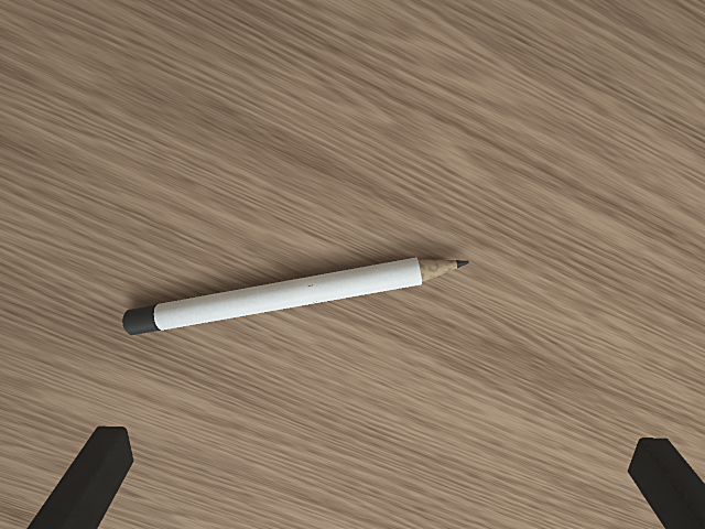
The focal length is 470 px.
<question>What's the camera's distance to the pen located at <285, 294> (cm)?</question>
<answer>The depth is 17.0 cm.</answer>
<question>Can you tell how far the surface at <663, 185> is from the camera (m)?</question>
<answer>Its depth is about 0.164 m.</answer>
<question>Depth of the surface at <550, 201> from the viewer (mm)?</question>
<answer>167 mm.</answer>
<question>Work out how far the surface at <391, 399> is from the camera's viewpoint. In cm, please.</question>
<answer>Maybe 19.7 cm.</answer>
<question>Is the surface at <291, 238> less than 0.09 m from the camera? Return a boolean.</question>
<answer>False</answer>
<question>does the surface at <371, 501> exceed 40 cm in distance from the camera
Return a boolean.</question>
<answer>False</answer>
